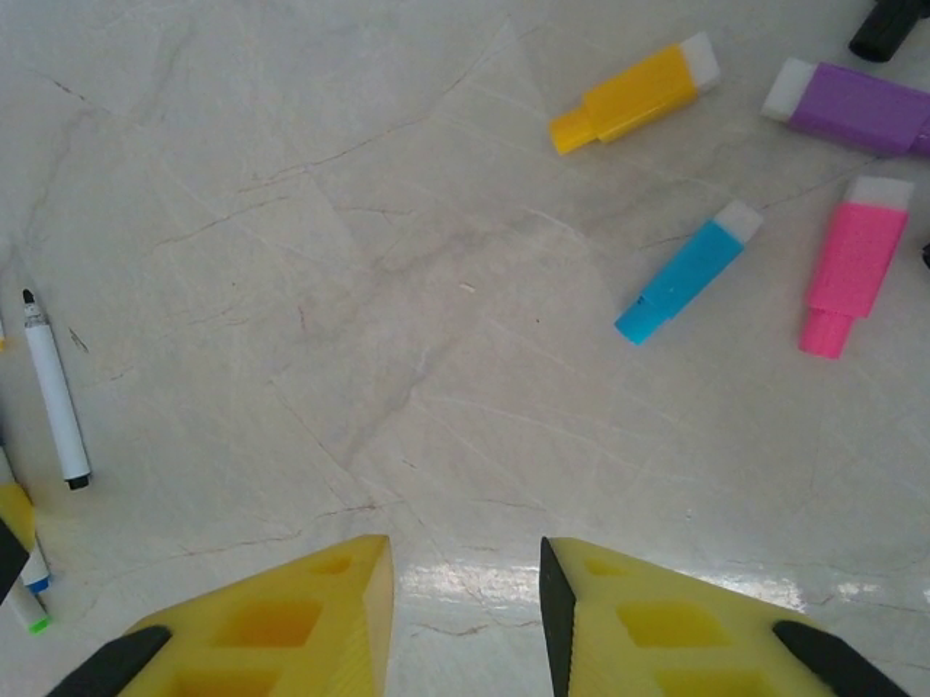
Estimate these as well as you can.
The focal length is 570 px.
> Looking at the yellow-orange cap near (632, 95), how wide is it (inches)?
0.5 in.
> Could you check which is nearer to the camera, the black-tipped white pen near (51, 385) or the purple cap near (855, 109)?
The purple cap.
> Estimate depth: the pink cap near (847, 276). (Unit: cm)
12.7 cm.
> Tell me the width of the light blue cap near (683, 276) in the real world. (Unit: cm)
1.0 cm.
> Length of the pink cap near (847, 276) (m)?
0.041 m.
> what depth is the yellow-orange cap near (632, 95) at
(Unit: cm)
13.8 cm.
